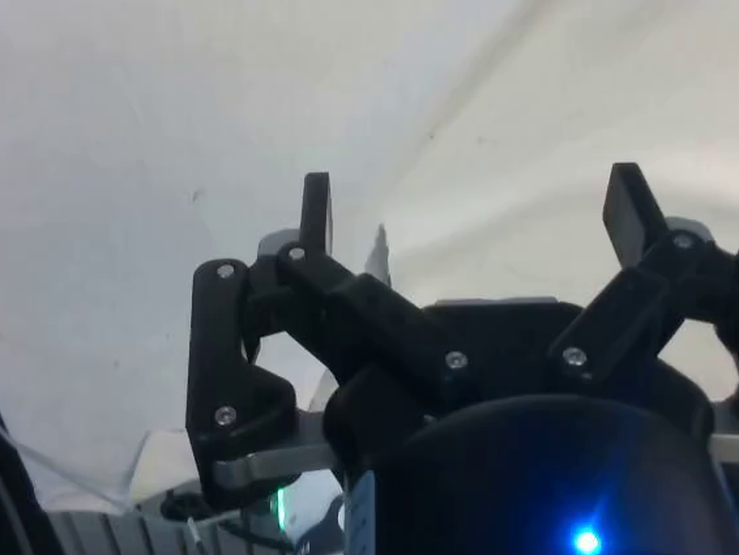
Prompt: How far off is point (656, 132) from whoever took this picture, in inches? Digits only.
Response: 24.9

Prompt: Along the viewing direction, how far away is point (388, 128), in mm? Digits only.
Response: 607

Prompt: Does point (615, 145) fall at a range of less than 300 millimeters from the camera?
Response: no

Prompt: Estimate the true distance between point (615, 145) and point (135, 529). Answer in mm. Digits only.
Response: 698

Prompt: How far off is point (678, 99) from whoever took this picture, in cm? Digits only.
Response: 61.6

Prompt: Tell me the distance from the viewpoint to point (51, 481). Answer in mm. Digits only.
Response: 873

